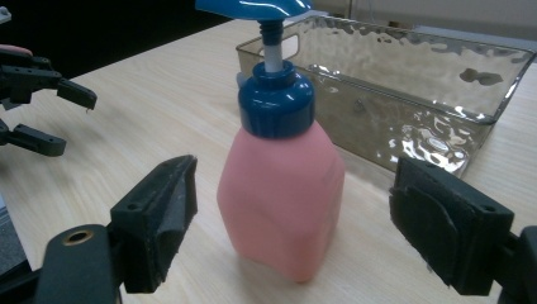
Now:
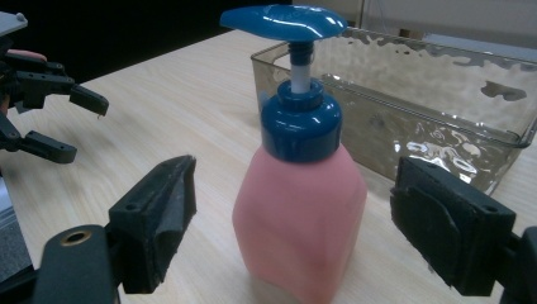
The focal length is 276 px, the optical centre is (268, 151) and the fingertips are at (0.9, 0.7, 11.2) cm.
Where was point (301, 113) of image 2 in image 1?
[275, 91]
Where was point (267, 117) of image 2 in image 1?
[245, 97]
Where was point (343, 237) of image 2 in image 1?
[321, 210]
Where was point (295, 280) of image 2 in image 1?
[279, 257]
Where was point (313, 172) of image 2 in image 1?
[289, 148]
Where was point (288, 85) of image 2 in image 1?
[262, 65]
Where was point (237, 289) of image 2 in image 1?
[225, 268]
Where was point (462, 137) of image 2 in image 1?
[436, 117]
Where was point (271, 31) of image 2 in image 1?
[242, 12]
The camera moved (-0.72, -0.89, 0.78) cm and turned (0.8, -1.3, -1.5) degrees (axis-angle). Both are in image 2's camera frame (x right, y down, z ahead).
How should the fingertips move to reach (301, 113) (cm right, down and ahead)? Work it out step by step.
Same point in image 1: (275, 91)
Lens distortion: small
With the camera's turn undone = (275, 91) rotated by (-0.8, 1.3, 1.5) degrees = (283, 95)
Disparity in x = 283 - 301 = -18 px
Pixels from centre = 283 - 268 = 15 px
Depth = (focal length · move right - pixels from centre · move ahead) / disparity = (276 · (-0.72) - 15 · 0.78) / (-18) = (-198.72 - 11.7) / (-18) = -210.42 / (-18) = 11.7 cm
Right of the camera = (x - centre x) · depth / focal length = (301 - 268) · 11.7 / 276 = 1.4 cm
Down from the camera = (y - centre y) · depth / focal length = (113 - 151) · 11.7 / 276 = -1.6 cm
From the fingertips = (right, down, depth) - fingertips = (1.4, -1.6, 11.7) - (0.9, 0.7, 11.2) = (0.5, -2.3, 0.5) cm
Is that point where the fingertips would close? no
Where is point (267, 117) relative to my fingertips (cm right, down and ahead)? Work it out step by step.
Same point in image 1: (245, 97)
Lens distortion: small
With the camera's turn undone = (245, 97) rotated by (-0.8, 1.3, 1.5) degrees = (253, 101)
Disparity in y = 101 - 117 = -16 px
Pixels from centre = 101 - 151 = -50 px
Depth = (focal length · move down - pixels from centre · move ahead) / disparity = (276 · (-0.89) - (-50) · 0.78) / (-16) = (-245.64 - (-39)) / (-16) = -206.64 / (-16) = 12.9 cm
Right of the camera = (x - centre x) · depth / focal length = (267 - 268) · 12.9 / 276 = 0.0 cm
Down from the camera = (y - centre y) · depth / focal length = (117 - 151) · 12.9 / 276 = -1.6 cm
From the fingertips = (right, down, depth) - fingertips = (0.0, -1.6, 12.9) - (0.9, 0.7, 11.2) = (-0.9, -2.3, 1.7) cm
Is that point where the fingertips would close? no
